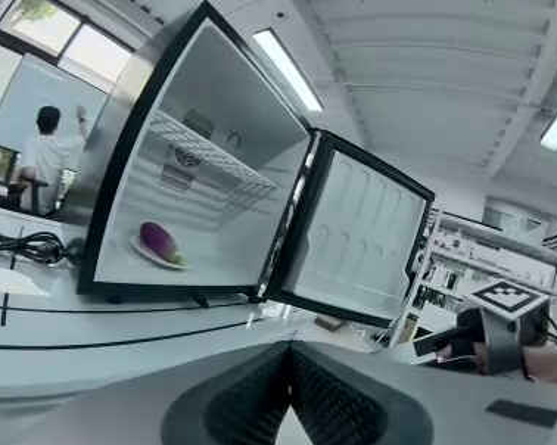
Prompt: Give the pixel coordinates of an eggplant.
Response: (x=161, y=240)

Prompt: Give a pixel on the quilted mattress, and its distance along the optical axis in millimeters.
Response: No quilted mattress visible.

